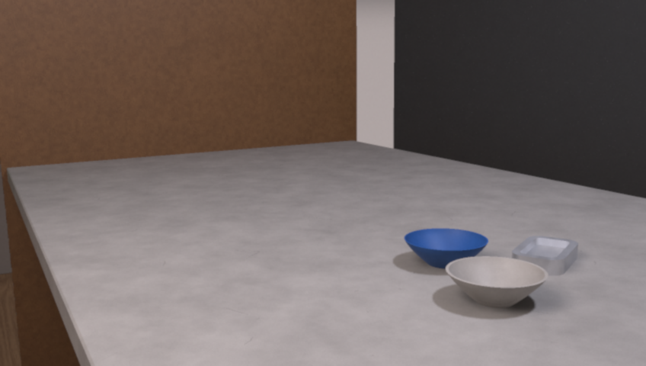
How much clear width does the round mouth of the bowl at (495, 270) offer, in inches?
3 in
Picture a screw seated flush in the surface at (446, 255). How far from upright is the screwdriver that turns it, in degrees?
51 deg
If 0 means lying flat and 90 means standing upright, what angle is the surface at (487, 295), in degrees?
46 deg
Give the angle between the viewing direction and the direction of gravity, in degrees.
79 deg
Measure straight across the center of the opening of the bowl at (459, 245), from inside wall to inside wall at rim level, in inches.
3 in
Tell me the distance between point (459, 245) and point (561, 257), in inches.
4 in
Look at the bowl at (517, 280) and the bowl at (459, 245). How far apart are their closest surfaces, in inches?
1 in
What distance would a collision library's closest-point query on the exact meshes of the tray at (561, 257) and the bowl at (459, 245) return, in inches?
1 in
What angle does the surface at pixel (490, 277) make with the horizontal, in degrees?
44 deg
